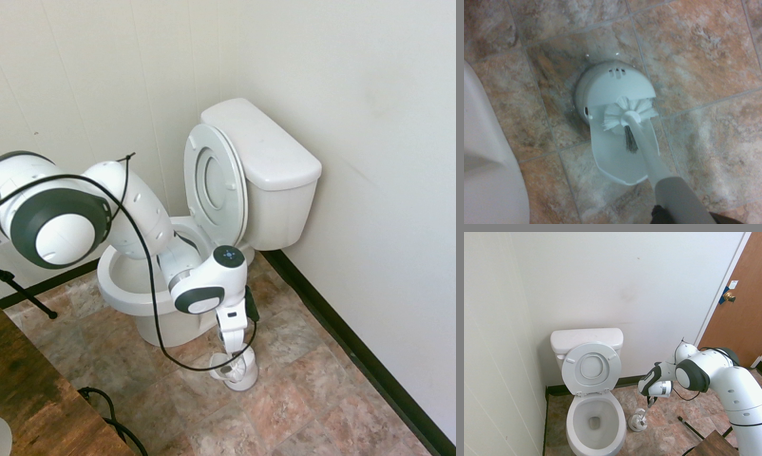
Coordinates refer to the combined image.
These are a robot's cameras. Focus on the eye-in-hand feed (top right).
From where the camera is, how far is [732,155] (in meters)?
0.52

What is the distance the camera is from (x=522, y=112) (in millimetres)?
510

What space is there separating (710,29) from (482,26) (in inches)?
15.72

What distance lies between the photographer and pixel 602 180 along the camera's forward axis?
518 millimetres

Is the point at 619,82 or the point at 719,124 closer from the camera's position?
the point at 619,82

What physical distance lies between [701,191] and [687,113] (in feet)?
0.47

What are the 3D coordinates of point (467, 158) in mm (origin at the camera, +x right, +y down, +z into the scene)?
(-248, 85, 486)

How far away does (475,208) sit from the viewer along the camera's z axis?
393 millimetres

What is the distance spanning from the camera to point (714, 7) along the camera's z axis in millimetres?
501

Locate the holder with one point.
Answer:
(608, 89)

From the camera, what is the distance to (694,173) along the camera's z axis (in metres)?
0.52

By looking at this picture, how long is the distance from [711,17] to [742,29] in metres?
0.06

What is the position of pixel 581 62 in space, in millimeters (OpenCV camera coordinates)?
(-57, -84, 505)

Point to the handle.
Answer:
[668,191]

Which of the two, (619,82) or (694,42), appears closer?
(619,82)

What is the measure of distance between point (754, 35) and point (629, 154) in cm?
32.0

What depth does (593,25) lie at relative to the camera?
1.643 feet

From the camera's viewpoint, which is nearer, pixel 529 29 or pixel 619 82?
pixel 619 82

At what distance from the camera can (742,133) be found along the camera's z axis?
0.52 meters
